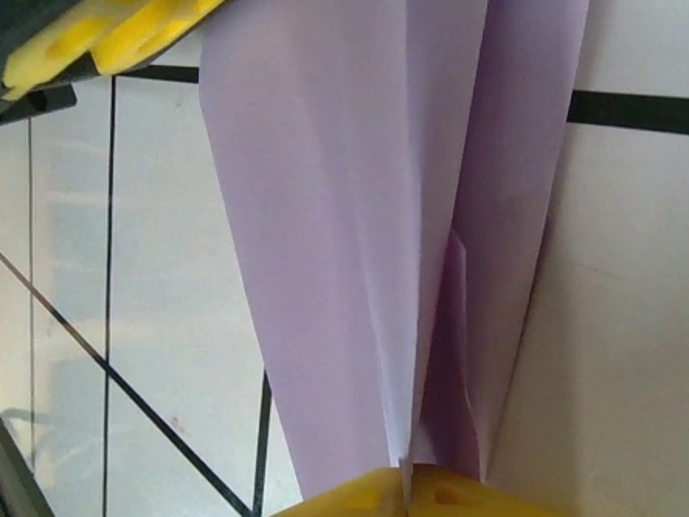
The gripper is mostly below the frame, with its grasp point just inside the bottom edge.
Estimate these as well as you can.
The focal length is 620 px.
Input: Do you need to move left to be aligned with the paper at (342, 90)? True or false?
Output: true
Input: Report the distance the paper at (342, 90) lies ahead of the fingertips along the gripper's heading. No need to be exact. Answer in a sentence.
Output: That'd be 4 centimeters.
